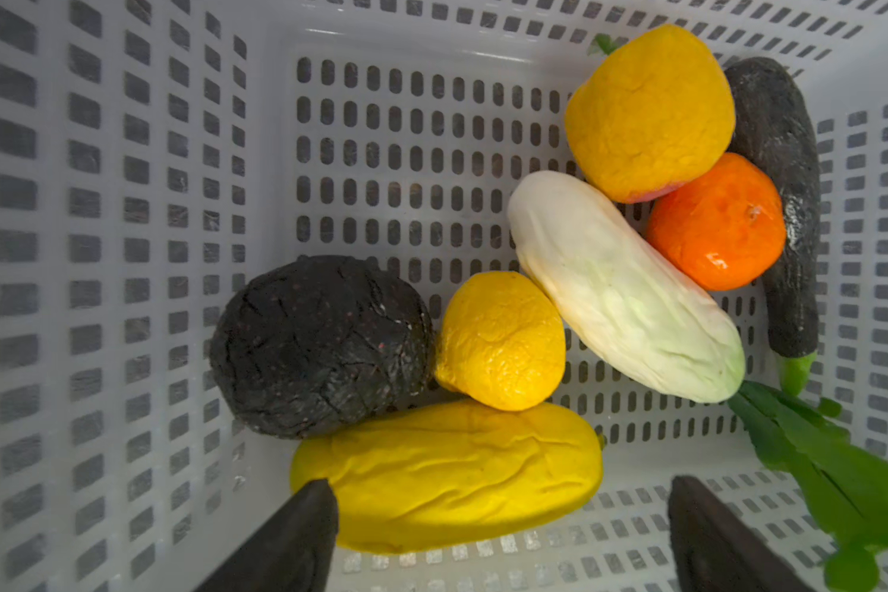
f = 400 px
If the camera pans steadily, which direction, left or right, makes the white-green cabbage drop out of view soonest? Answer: left
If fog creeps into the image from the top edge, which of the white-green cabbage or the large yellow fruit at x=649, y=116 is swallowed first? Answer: the large yellow fruit
